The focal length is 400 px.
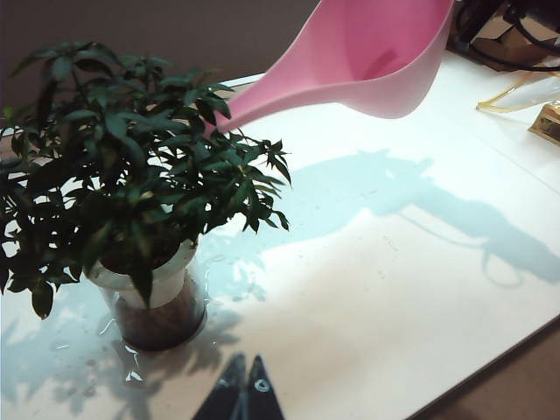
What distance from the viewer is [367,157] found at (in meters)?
0.73

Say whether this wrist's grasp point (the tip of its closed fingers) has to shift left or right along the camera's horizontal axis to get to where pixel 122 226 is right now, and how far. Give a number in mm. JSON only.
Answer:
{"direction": "left", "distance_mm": 78}

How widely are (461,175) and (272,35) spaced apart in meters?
0.48

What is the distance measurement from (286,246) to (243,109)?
10.82 inches

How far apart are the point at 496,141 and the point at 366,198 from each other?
33.2 cm

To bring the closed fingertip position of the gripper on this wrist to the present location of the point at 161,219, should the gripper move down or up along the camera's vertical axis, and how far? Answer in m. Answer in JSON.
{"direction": "up", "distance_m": 0.033}

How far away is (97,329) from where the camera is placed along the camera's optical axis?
1.539ft

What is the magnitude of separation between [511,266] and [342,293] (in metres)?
0.25

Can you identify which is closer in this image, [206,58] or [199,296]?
[199,296]

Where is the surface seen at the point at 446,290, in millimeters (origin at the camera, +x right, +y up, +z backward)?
(213, -107, -533)

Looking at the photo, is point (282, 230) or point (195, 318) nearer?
point (195, 318)

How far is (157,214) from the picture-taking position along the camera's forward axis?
0.22m

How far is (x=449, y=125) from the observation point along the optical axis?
818 millimetres

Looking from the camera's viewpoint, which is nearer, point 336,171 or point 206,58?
point 336,171

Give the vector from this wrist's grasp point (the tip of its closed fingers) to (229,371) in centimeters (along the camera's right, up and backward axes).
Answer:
(-5.5, -14.0, -34.8)

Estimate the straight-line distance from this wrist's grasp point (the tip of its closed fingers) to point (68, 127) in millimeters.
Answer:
208

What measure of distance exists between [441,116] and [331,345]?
581 mm

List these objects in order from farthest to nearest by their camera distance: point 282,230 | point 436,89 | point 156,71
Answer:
point 436,89 > point 282,230 > point 156,71

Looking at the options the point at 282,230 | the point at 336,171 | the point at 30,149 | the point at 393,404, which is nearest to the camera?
the point at 30,149

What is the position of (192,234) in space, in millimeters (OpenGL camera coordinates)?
(-63, -16, -265)

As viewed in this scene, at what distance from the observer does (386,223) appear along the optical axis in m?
0.61

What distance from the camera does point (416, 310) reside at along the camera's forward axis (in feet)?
1.67

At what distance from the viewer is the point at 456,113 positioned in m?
0.85

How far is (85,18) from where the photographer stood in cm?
65.0

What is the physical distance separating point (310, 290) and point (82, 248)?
0.31 meters

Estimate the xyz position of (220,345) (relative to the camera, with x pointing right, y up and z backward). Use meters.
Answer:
(-0.077, -0.156, -0.463)

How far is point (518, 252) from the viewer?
1.921 ft
